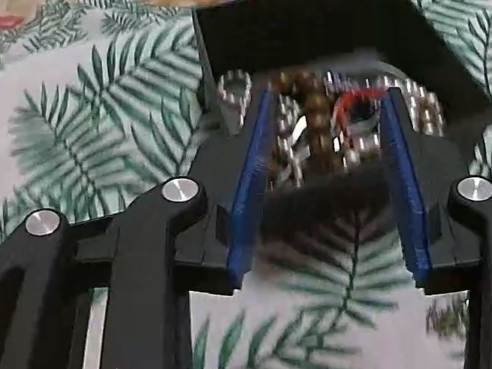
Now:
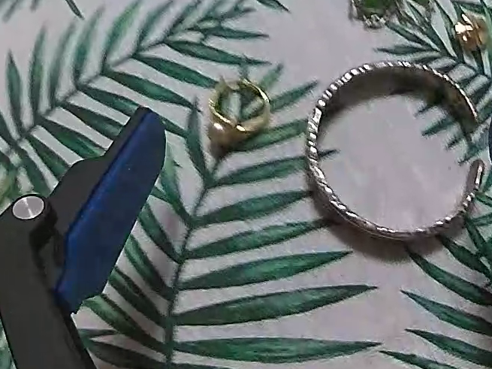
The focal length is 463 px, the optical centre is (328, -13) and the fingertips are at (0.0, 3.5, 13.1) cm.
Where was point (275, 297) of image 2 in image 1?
out of view
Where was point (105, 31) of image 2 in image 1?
[217, 345]
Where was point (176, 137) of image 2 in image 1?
out of view
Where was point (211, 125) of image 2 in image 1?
out of view
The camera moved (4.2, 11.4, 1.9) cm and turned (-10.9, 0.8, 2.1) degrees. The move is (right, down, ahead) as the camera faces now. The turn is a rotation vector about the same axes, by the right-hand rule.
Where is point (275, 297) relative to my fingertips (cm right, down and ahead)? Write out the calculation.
Match in image 1: out of view, so can't triangulate
Estimated depth ≈ 11.1 cm
Right of the camera ≈ -1.5 cm
Down from the camera ≈ 8.9 cm
From the fingertips = (right, down, depth) - fingertips = (-1.5, 8.9, 11.1) - (0.0, 3.5, 13.1) = (-1.5, 5.4, -2.0) cm
Between the fingers? no
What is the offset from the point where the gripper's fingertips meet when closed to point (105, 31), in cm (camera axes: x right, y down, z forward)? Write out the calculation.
Match in image 1: (217, 345)
Lens distortion: too large to triangulate
Estimated depth ≈ 17.1 cm
Right of the camera ≈ -9.0 cm
Down from the camera ≈ 1.8 cm
From the fingertips = (right, down, depth) - fingertips = (-9.0, 1.8, 17.1) - (0.0, 3.5, 13.1) = (-9.0, -1.7, 4.0) cm
Between the fingers? no
